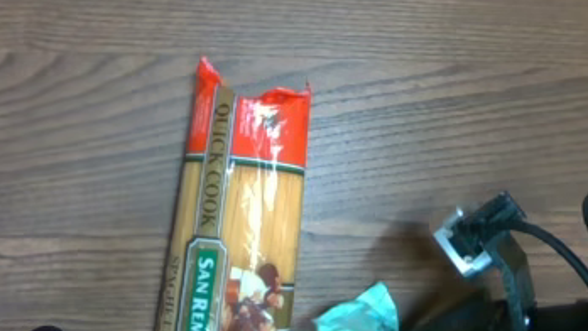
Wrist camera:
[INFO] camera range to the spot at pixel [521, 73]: 17.4 in.
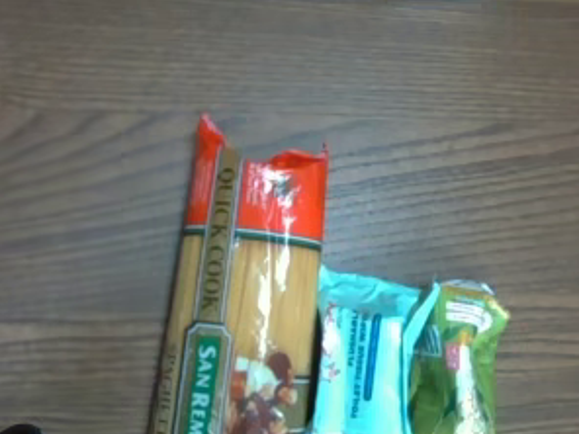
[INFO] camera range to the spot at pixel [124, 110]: 15.9 in.
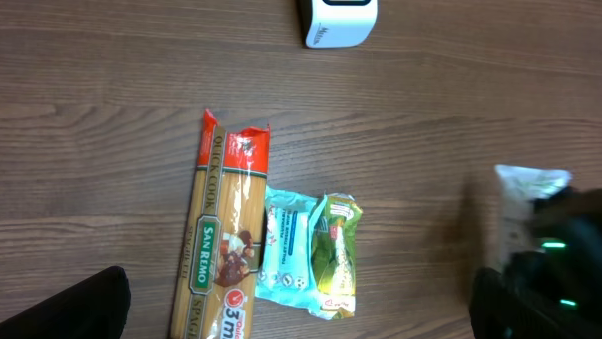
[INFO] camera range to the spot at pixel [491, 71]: 21.0 in.
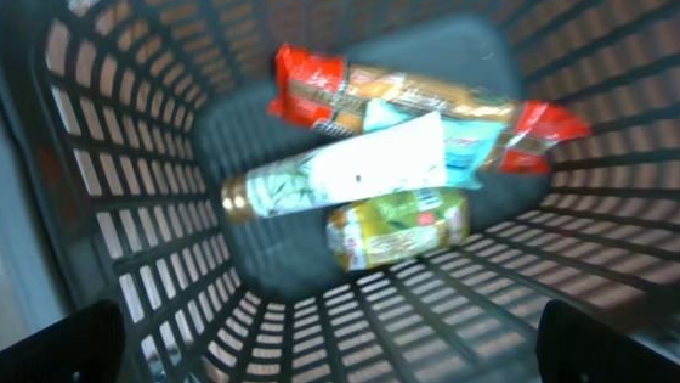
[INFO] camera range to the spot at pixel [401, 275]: 14.6 in.
